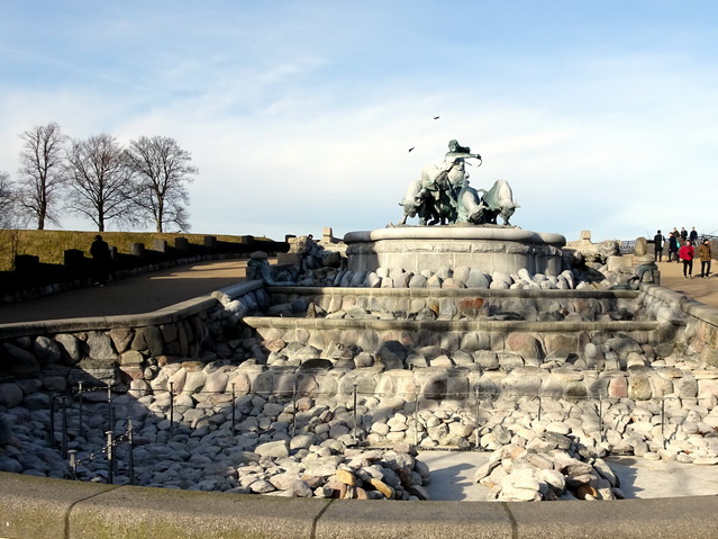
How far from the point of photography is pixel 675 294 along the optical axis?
1472 cm

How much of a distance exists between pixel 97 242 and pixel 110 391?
14779mm

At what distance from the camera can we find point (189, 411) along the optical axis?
10.6 m

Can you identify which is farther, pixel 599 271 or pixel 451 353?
pixel 599 271

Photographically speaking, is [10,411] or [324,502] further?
[10,411]

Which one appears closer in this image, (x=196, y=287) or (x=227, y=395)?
(x=227, y=395)

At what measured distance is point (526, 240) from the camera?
59.2 feet

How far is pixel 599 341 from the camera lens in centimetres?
1290

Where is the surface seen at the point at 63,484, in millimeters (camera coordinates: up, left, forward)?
(-1026, 1396, 3847)

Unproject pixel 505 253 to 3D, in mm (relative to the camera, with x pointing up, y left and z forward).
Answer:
(357, -3329, 17720)

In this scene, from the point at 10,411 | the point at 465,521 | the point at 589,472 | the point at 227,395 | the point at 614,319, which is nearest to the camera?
the point at 465,521

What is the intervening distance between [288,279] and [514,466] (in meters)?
13.2

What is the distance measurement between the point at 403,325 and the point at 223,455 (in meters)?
4.91

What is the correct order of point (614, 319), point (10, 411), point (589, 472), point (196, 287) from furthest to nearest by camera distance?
point (196, 287) > point (614, 319) > point (10, 411) > point (589, 472)

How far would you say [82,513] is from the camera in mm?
3439

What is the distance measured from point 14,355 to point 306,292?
6864 millimetres

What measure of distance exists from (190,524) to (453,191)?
16.5 m

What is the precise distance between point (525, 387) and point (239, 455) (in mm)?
4180

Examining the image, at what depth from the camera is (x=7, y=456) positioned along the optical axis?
7.49 metres

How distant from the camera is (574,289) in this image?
1633cm

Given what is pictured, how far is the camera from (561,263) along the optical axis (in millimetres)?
19466

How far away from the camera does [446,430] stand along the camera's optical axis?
9403mm

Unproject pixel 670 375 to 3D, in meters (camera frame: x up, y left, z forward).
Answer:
(-1.50, -4.43, 10.75)
